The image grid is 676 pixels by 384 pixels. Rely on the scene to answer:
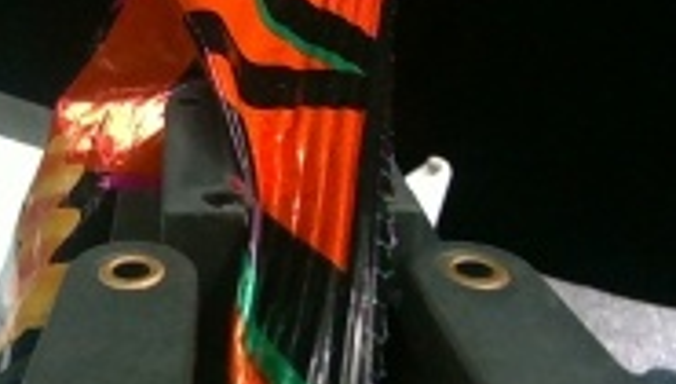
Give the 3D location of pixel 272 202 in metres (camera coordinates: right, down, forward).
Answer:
(-0.007, 0.001, 0.085)

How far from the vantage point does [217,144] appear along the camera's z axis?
94mm

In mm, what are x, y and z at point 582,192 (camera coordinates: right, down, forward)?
(390, -4, 1410)

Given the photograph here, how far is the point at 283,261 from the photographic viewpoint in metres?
0.081

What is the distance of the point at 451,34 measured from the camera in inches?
50.52

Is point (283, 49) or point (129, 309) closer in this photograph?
point (129, 309)

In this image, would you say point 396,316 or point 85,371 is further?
point 396,316

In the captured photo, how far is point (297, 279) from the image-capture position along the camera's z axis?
0.080 meters

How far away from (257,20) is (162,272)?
4.3 centimetres

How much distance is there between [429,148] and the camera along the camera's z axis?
1.398m

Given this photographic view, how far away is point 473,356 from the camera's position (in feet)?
0.226

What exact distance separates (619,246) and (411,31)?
522mm

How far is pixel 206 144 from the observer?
0.308 feet

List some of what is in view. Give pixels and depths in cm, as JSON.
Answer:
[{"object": "chips bag", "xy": [305, 27], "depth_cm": 10.2}]

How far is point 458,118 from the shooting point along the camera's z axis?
53.51 inches

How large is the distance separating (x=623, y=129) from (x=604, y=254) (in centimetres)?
24.3

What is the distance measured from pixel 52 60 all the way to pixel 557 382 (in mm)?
1472
